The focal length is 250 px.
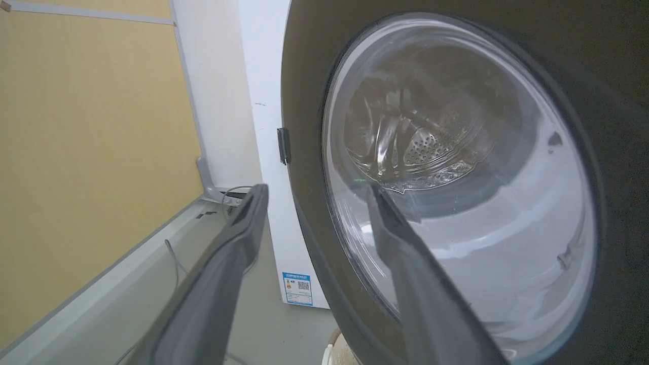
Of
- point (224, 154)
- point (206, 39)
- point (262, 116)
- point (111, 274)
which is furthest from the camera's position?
point (224, 154)

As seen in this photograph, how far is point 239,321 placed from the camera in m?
0.628

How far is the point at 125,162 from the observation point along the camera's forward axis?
30.11 inches

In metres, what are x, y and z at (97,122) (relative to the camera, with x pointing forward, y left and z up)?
(0.674, 0.625, 0.150)

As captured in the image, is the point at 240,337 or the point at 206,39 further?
the point at 206,39

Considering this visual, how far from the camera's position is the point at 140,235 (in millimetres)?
832

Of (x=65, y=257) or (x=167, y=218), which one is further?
(x=167, y=218)

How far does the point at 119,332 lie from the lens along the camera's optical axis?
2.032 ft

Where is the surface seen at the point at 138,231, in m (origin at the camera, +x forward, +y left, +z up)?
(0.823, 0.614, -0.188)

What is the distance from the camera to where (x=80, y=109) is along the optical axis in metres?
0.630

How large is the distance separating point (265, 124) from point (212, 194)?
805 mm

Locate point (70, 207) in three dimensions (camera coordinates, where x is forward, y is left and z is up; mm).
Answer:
(629, 660, -84)

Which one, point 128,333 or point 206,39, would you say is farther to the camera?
point 206,39

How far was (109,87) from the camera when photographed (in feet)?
2.282

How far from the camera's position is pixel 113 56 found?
27.28 inches

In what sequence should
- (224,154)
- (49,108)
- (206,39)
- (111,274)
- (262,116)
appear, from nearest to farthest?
1. (262,116)
2. (49,108)
3. (111,274)
4. (206,39)
5. (224,154)

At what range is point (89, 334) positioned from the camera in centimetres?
61.6

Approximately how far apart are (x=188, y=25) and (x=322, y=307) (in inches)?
41.00

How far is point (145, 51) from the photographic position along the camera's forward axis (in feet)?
2.587

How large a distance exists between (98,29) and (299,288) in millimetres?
879

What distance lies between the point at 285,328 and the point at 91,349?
1.602 feet

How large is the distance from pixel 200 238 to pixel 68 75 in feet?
2.094

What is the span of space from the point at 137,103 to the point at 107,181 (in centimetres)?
26.2
